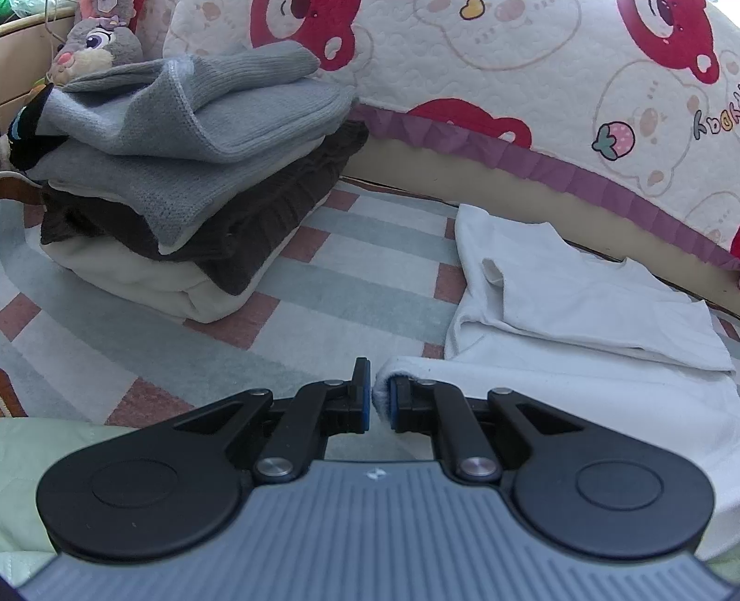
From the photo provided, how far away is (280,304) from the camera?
0.320 meters

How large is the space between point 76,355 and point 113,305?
0.069 metres

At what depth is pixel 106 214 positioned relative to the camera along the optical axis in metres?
0.195

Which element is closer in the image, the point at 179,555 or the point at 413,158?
the point at 179,555

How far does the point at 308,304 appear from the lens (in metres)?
0.328

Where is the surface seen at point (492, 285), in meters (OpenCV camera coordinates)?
(0.134, -0.016, 0.361)

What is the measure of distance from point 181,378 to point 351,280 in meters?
0.198

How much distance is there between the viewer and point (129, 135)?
125 millimetres

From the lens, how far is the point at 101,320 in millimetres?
261

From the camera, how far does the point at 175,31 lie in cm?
38.7

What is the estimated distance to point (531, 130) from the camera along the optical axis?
43.7 cm

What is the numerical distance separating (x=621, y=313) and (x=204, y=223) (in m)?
0.461

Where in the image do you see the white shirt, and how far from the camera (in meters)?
(570, 300), 0.356 meters

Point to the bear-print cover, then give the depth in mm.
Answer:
(532, 68), 379 mm

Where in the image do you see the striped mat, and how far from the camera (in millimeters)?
(323, 276), 360 millimeters

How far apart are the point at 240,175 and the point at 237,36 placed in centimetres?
49.9

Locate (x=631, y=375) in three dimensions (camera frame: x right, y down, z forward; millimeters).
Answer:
(286, 85, 294)

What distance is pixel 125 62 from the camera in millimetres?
397

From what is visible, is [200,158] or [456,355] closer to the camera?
[200,158]

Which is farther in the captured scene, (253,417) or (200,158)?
(200,158)
